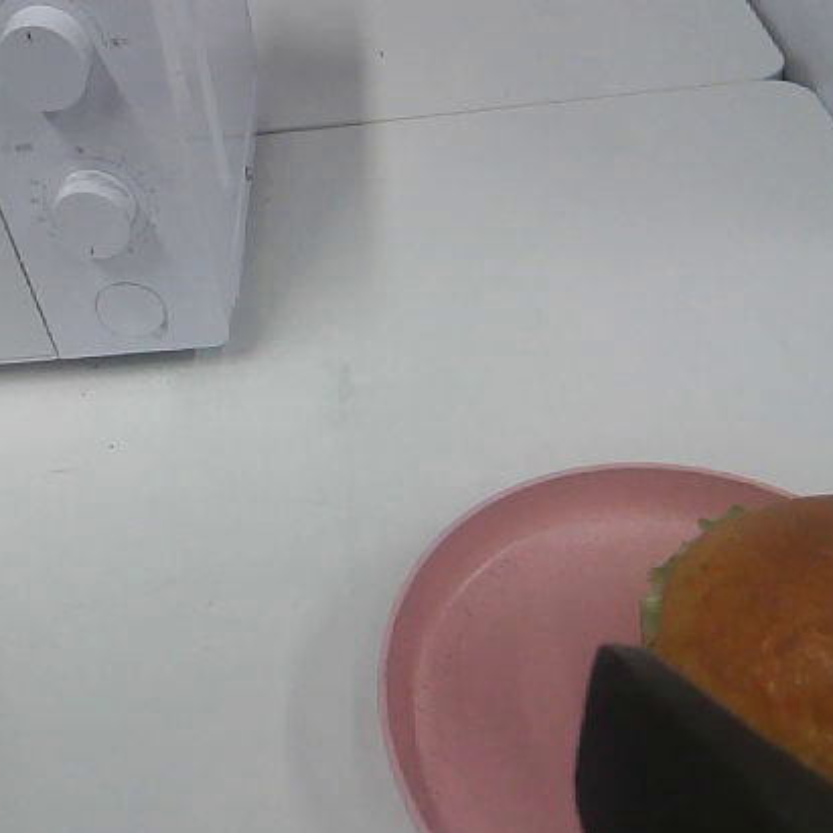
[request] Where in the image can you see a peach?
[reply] not in this picture
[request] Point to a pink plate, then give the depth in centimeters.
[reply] (x=515, y=669), 39.0 centimetres
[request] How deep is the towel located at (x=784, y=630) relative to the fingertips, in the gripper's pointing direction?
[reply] not in view
